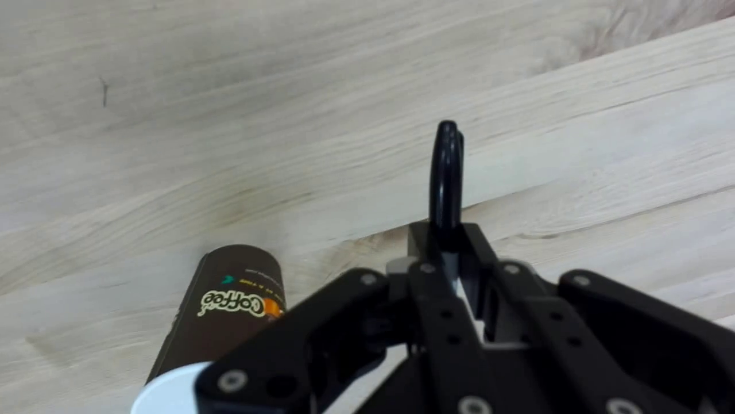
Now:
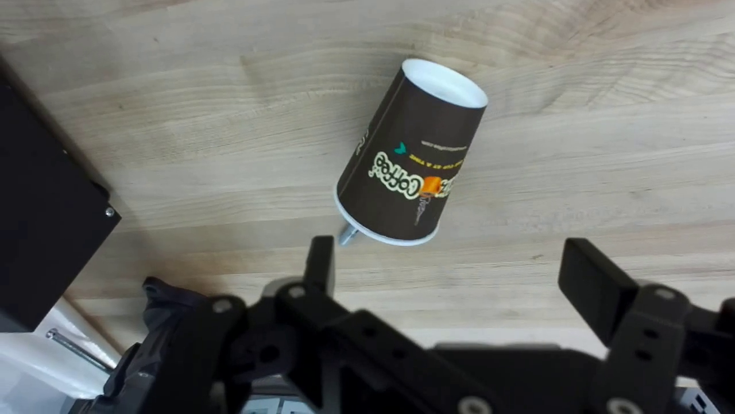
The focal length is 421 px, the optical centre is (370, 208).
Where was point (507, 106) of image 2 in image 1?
hidden
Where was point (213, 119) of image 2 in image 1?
[11, 387]
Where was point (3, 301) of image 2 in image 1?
out of view
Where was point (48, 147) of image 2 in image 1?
out of view
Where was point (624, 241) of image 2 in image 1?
hidden
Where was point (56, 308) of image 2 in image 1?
out of view
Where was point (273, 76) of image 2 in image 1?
[67, 345]
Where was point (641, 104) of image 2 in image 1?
hidden
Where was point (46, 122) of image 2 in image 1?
out of view
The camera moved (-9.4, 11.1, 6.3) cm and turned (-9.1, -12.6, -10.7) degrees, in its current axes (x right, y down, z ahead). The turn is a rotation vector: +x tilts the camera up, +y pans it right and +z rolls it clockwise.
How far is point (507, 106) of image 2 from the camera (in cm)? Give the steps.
Match in image 1: hidden, so can't triangulate
Depth: about 30.9 cm
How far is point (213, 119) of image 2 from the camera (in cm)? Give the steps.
Match in image 1: (11, 387)
Lens distortion: small
With the camera's turn undone = (11, 387) rotated by (9.1, 12.6, 10.7) degrees = (141, 245)
Disparity in y = 245 - 119 = 126 px
Pixels from centre = 245 - 208 = 37 px
Depth = (focal length * move down - pixels from centre * move ahead) / disparity = (421 * 11.1 - 37 * 6.3) / 126 = (4673.1 - 233.1) / 126 = 4440 / 126 = 35.2 cm
